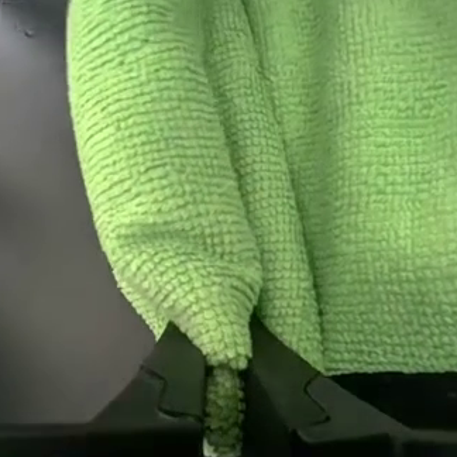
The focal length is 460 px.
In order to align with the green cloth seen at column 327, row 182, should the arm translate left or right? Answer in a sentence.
Relative to my fingers, the green cloth seen at column 327, row 182 is on my right.
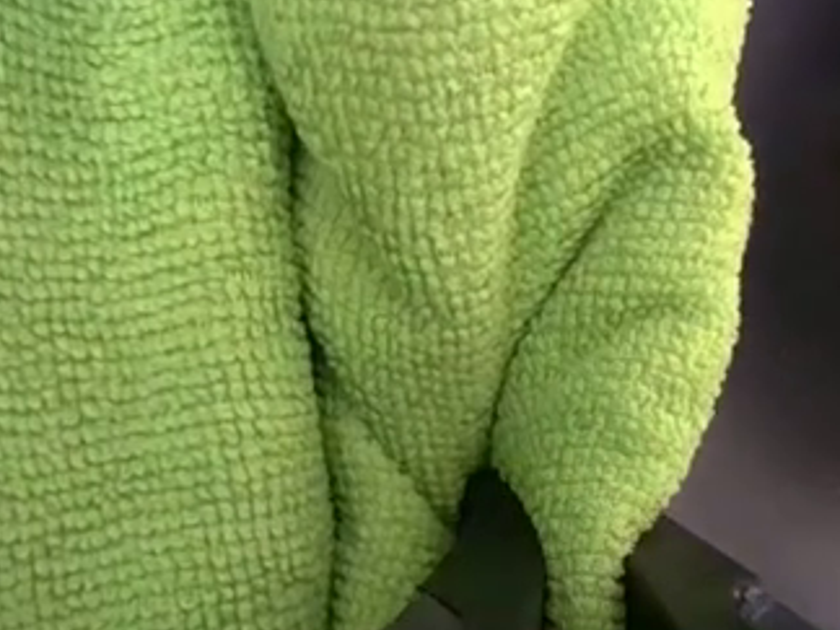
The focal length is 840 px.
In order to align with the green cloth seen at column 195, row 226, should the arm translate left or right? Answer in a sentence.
Relative to my fingers, the green cloth seen at column 195, row 226 is on my left.
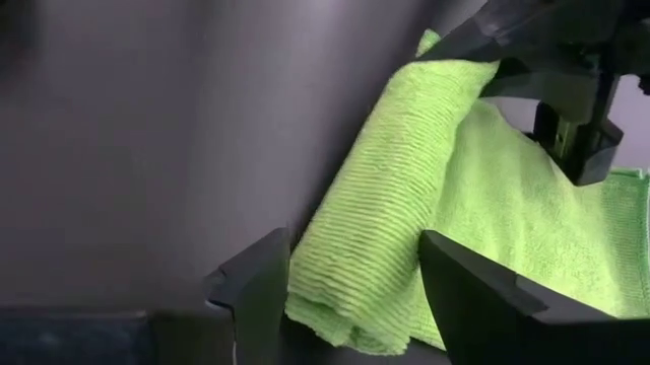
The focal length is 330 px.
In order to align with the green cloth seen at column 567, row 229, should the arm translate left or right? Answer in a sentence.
Relative to my fingers, the green cloth seen at column 567, row 229 is on my right.
